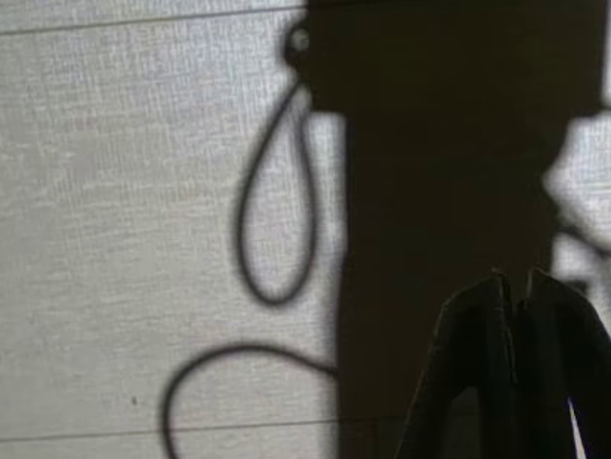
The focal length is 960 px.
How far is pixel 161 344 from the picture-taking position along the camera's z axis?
1.574 ft

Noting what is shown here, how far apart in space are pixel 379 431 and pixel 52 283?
17.3 centimetres

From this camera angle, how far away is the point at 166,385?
1.594 ft

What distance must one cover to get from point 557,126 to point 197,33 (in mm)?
160

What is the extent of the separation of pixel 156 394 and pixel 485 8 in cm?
24.3

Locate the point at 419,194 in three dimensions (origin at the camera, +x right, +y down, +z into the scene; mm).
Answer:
(53, -16, 439)

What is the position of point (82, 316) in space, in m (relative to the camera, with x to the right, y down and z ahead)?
(-0.106, 0.043, 0.482)

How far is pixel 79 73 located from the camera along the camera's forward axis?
17.61 inches

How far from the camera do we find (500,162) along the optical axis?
0.430 m

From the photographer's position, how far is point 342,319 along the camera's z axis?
0.462 metres

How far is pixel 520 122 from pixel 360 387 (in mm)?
149

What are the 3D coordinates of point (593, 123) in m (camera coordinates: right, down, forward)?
(0.127, -0.047, 0.419)

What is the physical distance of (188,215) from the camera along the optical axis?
45.8cm

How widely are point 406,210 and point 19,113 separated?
0.177 metres

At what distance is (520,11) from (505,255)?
108mm

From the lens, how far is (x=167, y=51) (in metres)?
0.438

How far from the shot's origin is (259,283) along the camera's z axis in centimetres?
46.3

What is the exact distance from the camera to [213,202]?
455 millimetres
